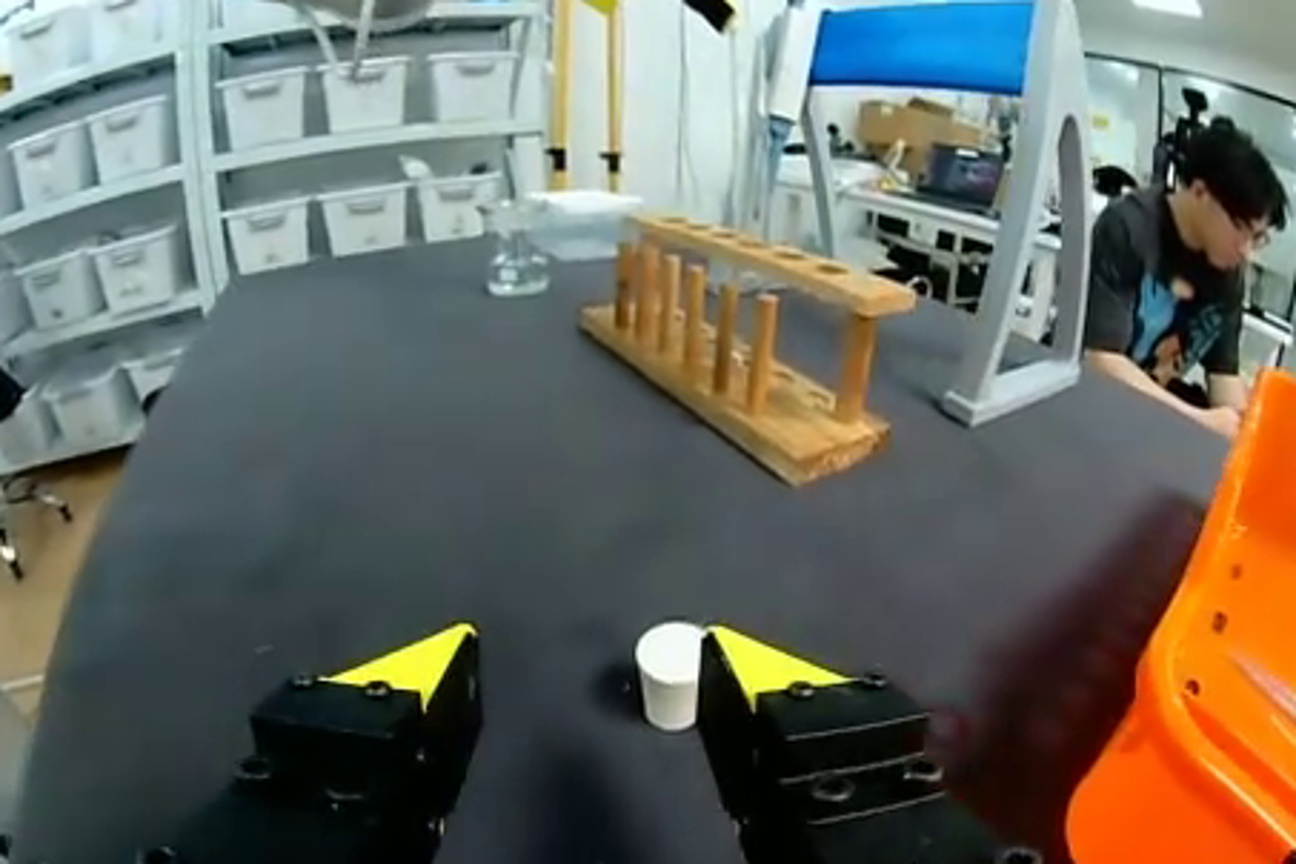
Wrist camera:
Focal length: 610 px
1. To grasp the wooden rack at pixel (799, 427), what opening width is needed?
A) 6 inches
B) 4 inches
B) 4 inches
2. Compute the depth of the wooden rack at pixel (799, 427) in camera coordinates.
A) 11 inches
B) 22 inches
A) 11 inches
